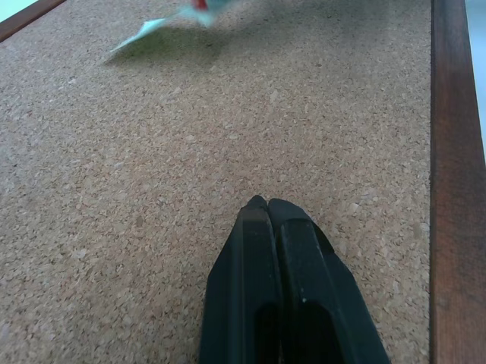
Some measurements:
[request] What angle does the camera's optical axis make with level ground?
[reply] around 53°
